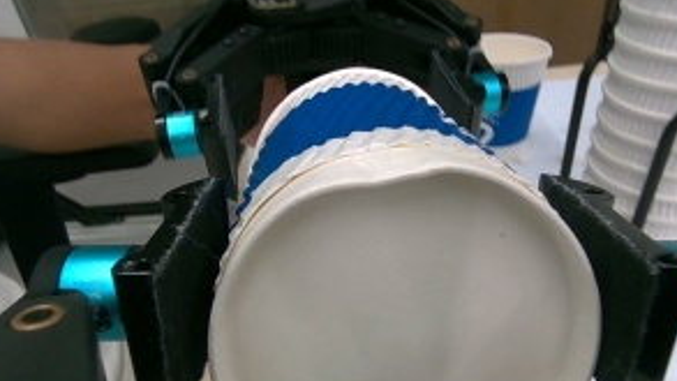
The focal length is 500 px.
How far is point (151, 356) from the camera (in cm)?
7.5
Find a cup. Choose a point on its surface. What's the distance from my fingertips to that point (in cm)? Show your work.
Where the fingertips would meet: pixel (382, 268), depth ≈ 11.2 cm
Cup: pixel (516, 51), depth ≈ 40.3 cm
Ahead = object depth - fingertip depth = 40.3 - 11.2 = 29.1 cm
Right of the fingertips ≈ 13.1 cm
Down from the fingertips ≈ -15.7 cm
Total distance = √(ahead² + right² + down²) = √(29.1² + 13.1² + (-15.7)²) = 35.6 cm
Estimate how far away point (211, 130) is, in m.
0.150
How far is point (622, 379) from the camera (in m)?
0.079
